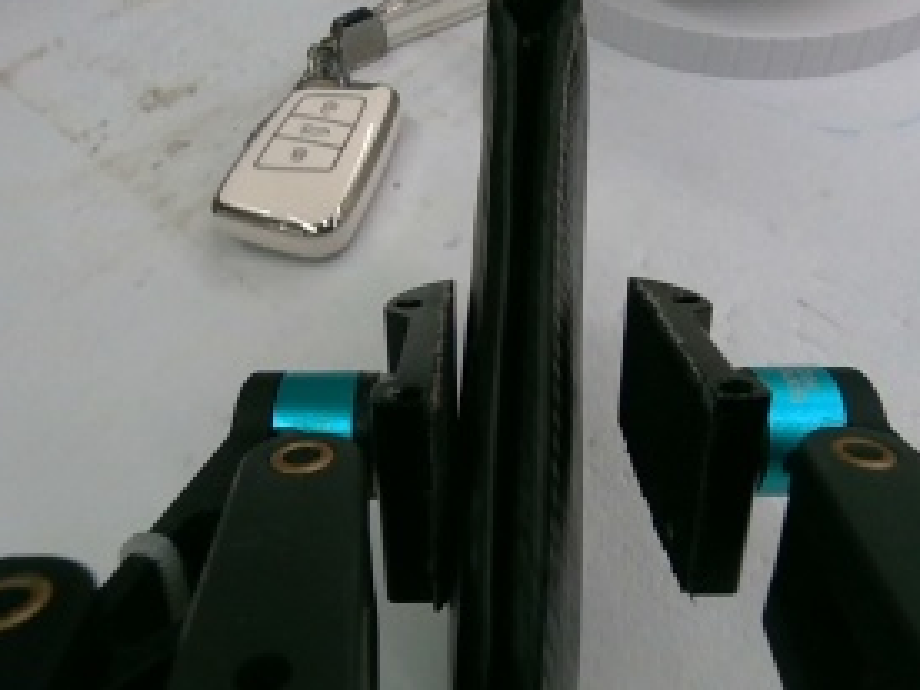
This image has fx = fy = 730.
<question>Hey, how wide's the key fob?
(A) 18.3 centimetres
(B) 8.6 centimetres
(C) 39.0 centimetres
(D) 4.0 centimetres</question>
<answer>(D)</answer>
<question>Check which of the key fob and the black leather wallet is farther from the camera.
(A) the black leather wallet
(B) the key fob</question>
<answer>(B)</answer>
